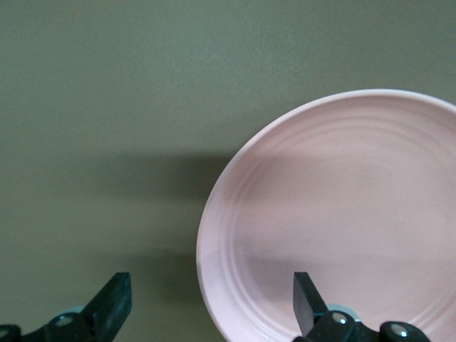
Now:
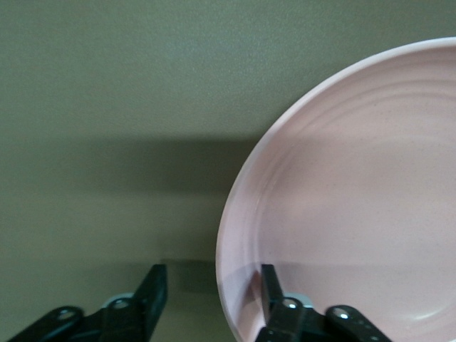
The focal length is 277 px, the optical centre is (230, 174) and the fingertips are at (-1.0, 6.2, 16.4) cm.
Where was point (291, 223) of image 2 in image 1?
[260, 226]
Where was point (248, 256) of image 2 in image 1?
[224, 253]
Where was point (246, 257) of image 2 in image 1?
[223, 254]
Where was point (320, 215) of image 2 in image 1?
[284, 220]
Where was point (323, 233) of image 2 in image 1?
[287, 235]
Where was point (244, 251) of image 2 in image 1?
[221, 249]
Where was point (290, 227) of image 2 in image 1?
[259, 229]
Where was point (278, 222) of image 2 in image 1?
[250, 225]
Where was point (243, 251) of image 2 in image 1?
[220, 249]
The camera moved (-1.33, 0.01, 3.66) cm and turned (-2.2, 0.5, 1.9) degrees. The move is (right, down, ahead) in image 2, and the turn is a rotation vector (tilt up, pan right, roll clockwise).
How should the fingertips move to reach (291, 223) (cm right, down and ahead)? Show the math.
Same point in image 1: (260, 226)
Lens distortion: small
Corrected for the turn = (260, 226) rotated by (2.2, -0.5, -1.9) degrees = (259, 214)
Shift in x = 259 - 291 = -32 px
Pixels from centre = 259 - 230 = 29 px
Depth = (focal length * move right - pixels from centre * move ahead) / shift = (277 * (-1.33) - 29 * 3.66) / (-32) = (-368.41 - 106.14) / (-32) = -474.55 / (-32) = 14.8 cm
Right of the camera = (x - centre x) * depth / focal length = (291 - 230) * 14.8 / 277 = 3.3 cm
Down from the camera = (y - centre y) * depth / focal length = (223 - 174) * 14.8 / 277 = 2.6 cm
From the fingertips = (right, down, depth) - fingertips = (3.3, 2.6, 14.8) - (-1.0, 6.2, 16.4) = (4.3, -3.6, -1.6) cm
Would the fingertips close on that exact spot? no
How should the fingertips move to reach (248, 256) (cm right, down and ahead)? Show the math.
Same point in image 1: (224, 253)
Lens distortion: small
Corrected for the turn = (224, 253) rotated by (2.2, -0.5, -1.9) degrees = (224, 242)
Shift in x = 224 - 248 = -24 px
Pixels from centre = 224 - 230 = -6 px
Depth = (focal length * move right - pixels from centre * move ahead) / shift = (277 * (-1.33) - (-6) * 3.66) / (-24) = (-368.41 - (-21.96)) / (-24) = -346.45 / (-24) = 14.4 cm
Right of the camera = (x - centre x) * depth / focal length = (248 - 230) * 14.4 / 277 = 0.9 cm
Down from the camera = (y - centre y) * depth / focal length = (256 - 174) * 14.4 / 277 = 4.3 cm
From the fingertips = (right, down, depth) - fingertips = (0.9, 4.3, 14.4) - (-1.0, 6.2, 16.4) = (1.9, -1.9, -2.0) cm
Would the fingertips close on that exact spot? no
